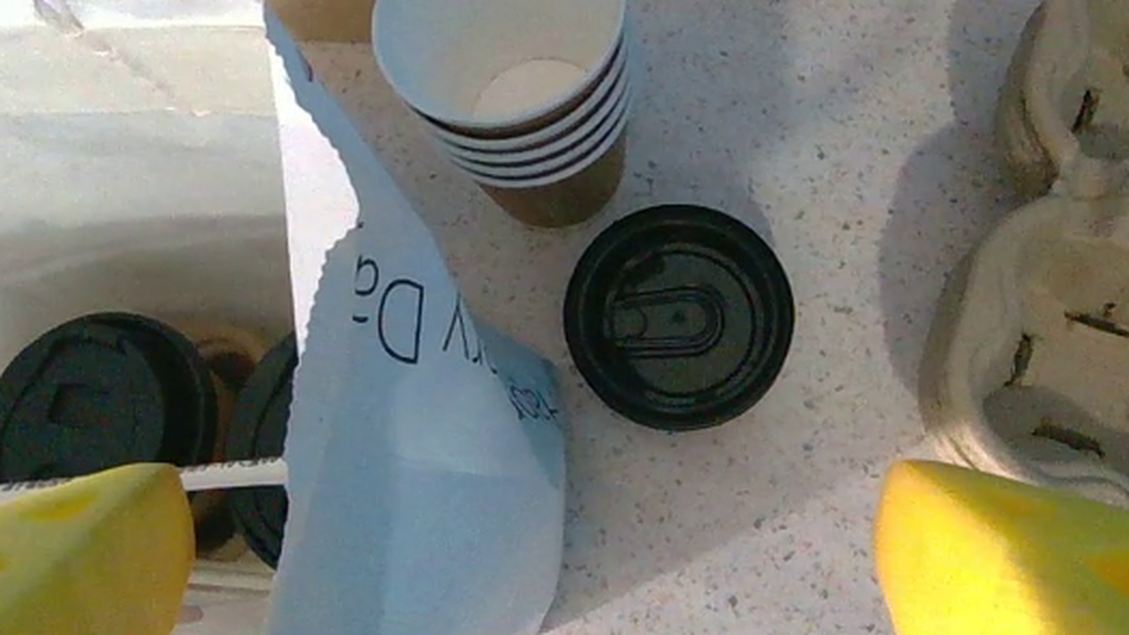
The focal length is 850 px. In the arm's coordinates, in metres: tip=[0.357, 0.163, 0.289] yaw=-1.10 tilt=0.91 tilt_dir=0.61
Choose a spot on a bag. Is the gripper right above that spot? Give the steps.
Bag: pixel (407, 509)
Spot straight below the gripper: (646, 565)
Offset right in the image ≈ -0.042 m
Offset up in the image ≈ 0.007 m
Image right, in the arm's axes = (cos(yaw), sin(yaw)) = (cos(-1.10), sin(-1.10)) = (0.454, -0.891)
Image up, in the arm's axes = (-sin(yaw), cos(yaw)) = (0.891, 0.454)
Move = offset right · image right + offset up · image up = -0.042 · (0.454, -0.891) + 0.007 · (0.891, 0.454) = (-0.013, 0.041) m
Goal = tip + move = (0.357, 0.163) + (-0.013, 0.041) = (0.344, 0.204) m
Distance to move = √((-0.013)² + 0.041²) = 0.043 m
Lined up (within 0.02 m)? 0.043 ≥ 0.02, so no
